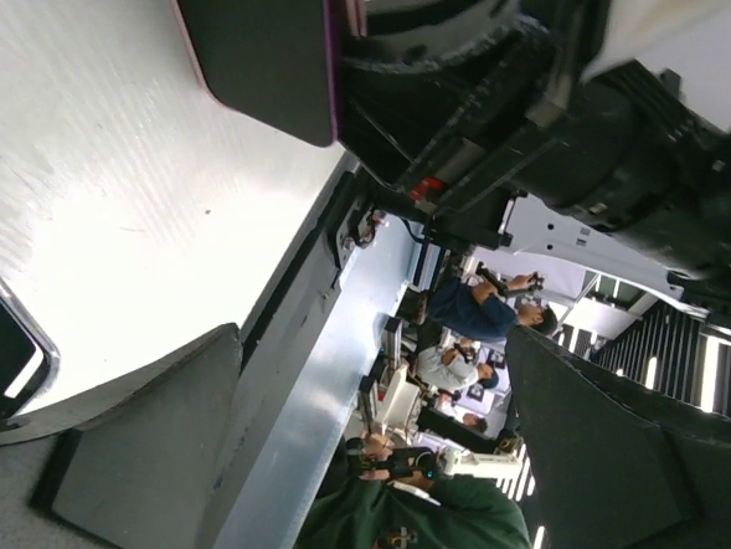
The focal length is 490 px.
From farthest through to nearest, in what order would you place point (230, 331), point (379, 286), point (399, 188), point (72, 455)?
point (379, 286), point (399, 188), point (230, 331), point (72, 455)

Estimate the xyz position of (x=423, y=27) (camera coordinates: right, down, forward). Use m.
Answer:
(0.020, -0.082, 0.162)

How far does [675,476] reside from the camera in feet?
0.202

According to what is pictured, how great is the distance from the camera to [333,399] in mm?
710

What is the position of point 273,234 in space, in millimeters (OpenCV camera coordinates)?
(-64, -28, 343)

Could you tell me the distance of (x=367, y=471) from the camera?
1.070 metres

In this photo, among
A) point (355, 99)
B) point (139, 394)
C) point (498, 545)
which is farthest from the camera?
point (498, 545)

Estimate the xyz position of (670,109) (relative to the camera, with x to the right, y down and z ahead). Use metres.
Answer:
(0.106, -0.057, 0.164)

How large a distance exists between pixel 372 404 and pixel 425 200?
0.805 meters

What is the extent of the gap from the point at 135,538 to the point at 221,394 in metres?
0.047

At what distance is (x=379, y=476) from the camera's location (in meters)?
1.066

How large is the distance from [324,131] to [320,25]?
1.85 inches

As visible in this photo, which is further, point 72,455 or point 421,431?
point 421,431

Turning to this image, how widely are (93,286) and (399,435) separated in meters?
1.018

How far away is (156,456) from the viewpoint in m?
0.091

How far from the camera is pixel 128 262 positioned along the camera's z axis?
0.213m

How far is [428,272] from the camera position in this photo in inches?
37.50

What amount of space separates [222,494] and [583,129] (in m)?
0.389

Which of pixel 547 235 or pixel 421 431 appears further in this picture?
pixel 421 431

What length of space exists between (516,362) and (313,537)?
1032 millimetres

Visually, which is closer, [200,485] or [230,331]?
[200,485]

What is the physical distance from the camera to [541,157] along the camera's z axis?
0.555 ft

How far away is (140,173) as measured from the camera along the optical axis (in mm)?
202
